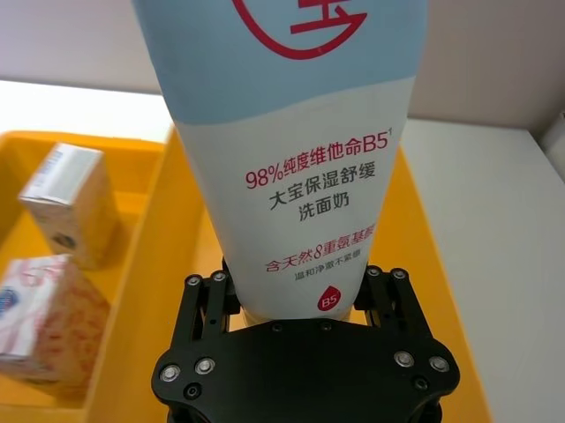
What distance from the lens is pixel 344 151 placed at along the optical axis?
0.279 feet

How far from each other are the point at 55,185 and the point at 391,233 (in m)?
0.266

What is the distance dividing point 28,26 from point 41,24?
0.018m

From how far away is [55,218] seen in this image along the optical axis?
0.247m

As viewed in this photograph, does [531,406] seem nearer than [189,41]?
No

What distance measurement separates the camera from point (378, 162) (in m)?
0.091

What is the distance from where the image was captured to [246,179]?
83 mm

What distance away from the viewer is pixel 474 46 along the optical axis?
423 mm

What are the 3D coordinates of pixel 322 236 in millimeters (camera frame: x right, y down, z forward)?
(11, 8, 102)

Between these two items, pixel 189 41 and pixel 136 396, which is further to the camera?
pixel 136 396

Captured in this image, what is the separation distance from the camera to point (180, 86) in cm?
7.1

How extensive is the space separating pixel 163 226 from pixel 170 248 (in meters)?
0.023

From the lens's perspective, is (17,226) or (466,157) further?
(466,157)

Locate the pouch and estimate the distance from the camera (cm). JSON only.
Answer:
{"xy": [295, 159], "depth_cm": 8.2}

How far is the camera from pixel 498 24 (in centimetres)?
40.1

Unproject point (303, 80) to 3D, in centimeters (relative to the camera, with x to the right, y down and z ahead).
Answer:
(0.4, -2.7, 7.2)

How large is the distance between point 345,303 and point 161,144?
0.271m

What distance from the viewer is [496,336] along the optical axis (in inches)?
12.49
